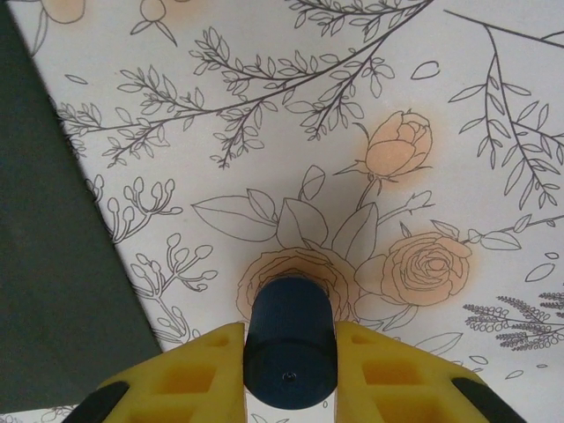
Out of pixel column 419, row 64 and pixel column 517, row 402, which is closer in? Return JSON. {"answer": "pixel column 419, row 64"}
How far is pixel column 23, row 193 from where the picture was taken (centimetres)? Return JSON. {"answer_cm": 10.2}
Find the depth of pixel column 291, row 263. Measure in centimetres. Return JSON. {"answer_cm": 10.7}
Give the depth of pixel column 199, row 281 relative to the camera. Measure in centimetres. Return JSON. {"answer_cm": 11.2}
Please report how much more distance separates the camera from pixel column 41, row 267 than from pixel column 240, row 57. Measure in centimetres. Return JSON. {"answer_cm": 2.4}
how far away is pixel column 291, row 263 from pixel column 517, row 402
Measure in centimetres. Return JSON. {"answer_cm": 9.8}
What's the distance between pixel column 41, row 267 and pixel column 240, row 57 (centimetres)? Return JSON. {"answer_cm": 9.2}
How far is pixel column 419, row 64 to pixel column 23, row 193 (centimetres)? Return JSON. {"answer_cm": 11.7}
